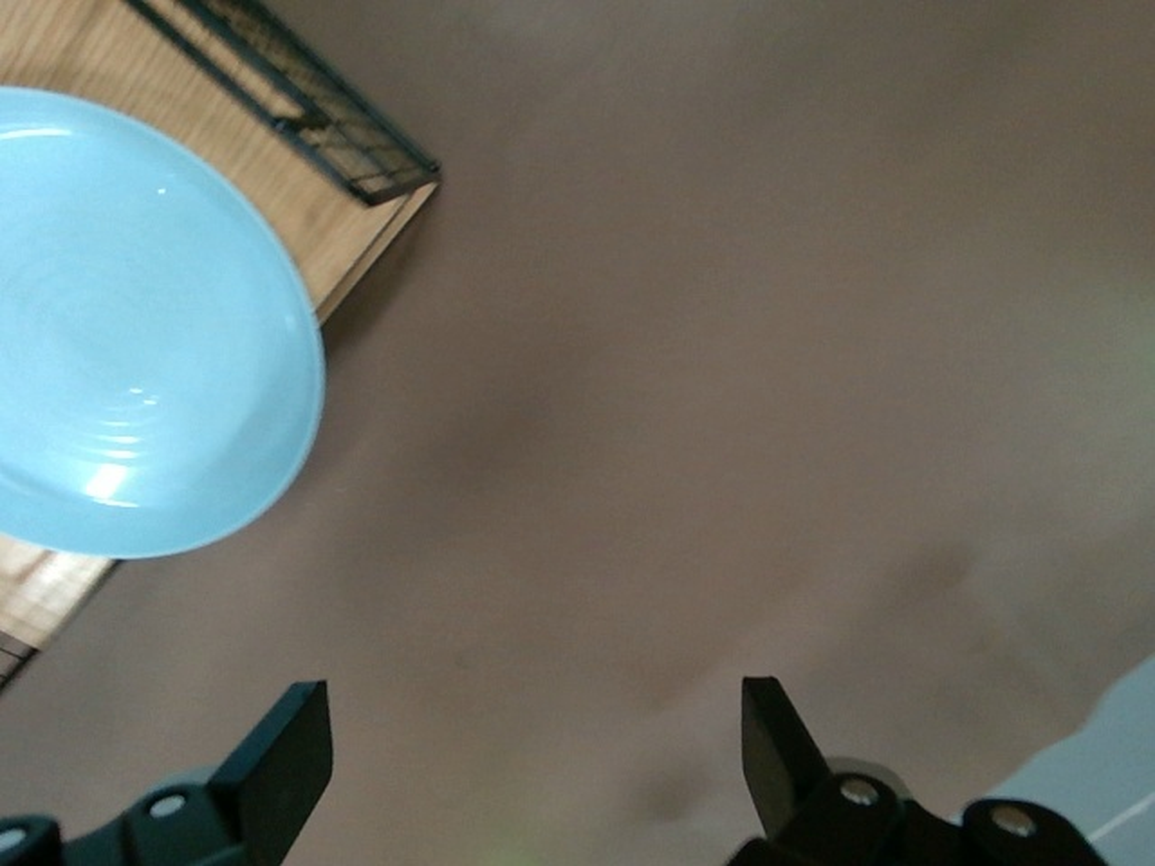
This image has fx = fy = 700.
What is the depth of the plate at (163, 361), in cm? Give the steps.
Real size ≈ 17.8 cm
Opposite edges: (162, 134), (162, 552)
Apparent size = 552 - 134 = 418 px
Depth = focal length · real size / apparent size = 700 · 17.8 / 418 = 29.8 cm
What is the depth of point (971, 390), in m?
0.507
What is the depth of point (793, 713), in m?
0.130
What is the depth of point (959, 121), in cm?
43.0
